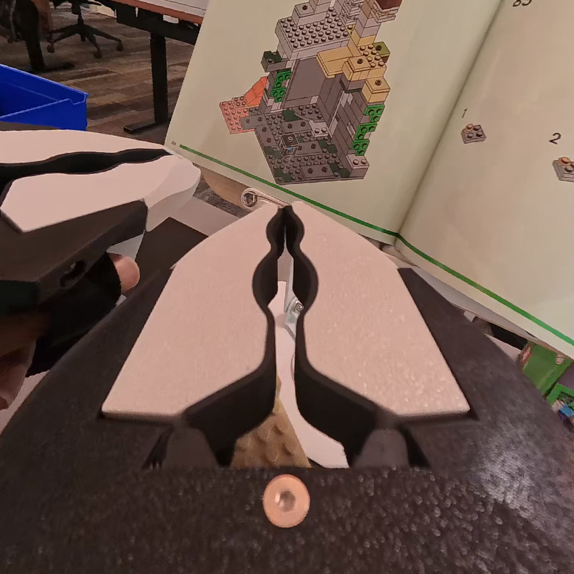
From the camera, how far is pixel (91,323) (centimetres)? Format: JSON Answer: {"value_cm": 14.2}
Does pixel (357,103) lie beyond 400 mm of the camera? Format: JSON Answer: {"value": false}
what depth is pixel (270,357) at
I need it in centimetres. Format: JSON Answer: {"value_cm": 7.7}
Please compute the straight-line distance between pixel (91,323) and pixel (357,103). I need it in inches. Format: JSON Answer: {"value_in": 7.4}
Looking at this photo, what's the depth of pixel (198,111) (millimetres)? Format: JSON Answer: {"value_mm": 275}
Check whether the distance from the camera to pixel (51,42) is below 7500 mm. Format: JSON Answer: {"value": true}
